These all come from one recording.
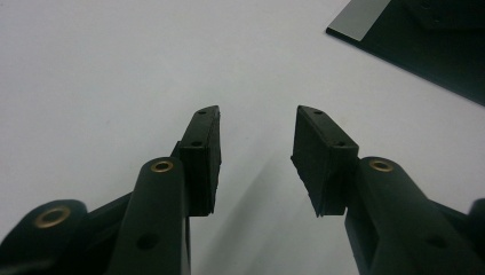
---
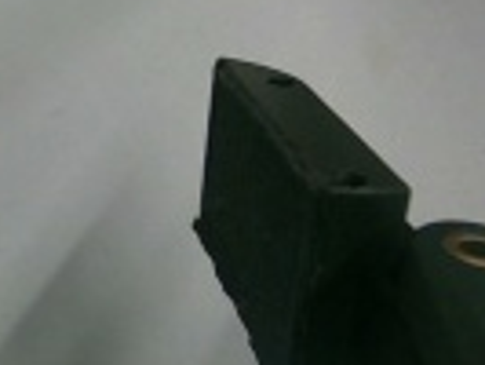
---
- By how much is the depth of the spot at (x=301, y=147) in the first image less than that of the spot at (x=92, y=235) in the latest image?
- 0.034 metres
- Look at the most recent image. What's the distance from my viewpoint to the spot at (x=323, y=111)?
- 0.098 metres
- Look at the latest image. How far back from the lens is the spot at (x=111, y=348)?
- 0.128 metres
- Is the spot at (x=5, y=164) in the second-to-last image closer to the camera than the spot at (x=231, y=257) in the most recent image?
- No
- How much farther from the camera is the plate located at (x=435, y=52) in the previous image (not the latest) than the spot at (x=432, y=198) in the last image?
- 0.037 metres
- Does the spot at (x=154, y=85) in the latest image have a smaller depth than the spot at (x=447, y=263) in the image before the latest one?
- No
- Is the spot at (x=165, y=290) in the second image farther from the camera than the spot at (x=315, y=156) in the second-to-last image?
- Yes
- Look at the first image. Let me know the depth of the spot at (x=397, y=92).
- 0.179 metres
